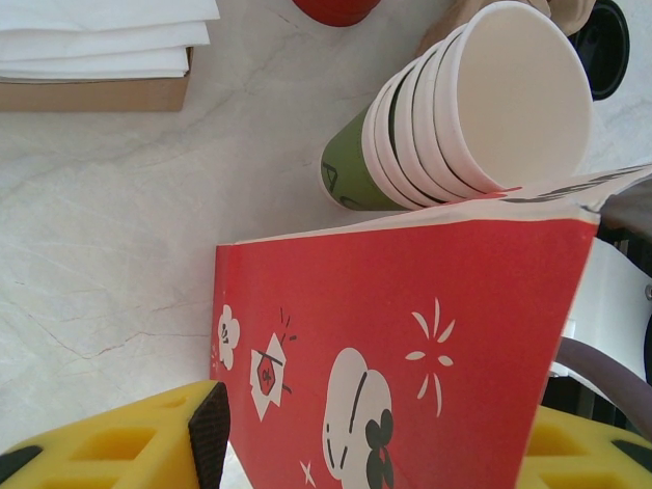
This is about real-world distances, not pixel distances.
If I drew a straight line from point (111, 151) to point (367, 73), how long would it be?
approximately 21.2 cm
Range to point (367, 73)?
approximately 34.7 cm
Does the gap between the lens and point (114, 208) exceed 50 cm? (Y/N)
N
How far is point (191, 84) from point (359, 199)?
approximately 14.6 cm
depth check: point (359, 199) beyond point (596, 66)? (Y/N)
N
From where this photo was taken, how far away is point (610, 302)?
approximately 15.0 cm
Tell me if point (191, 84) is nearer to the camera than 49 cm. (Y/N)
Y
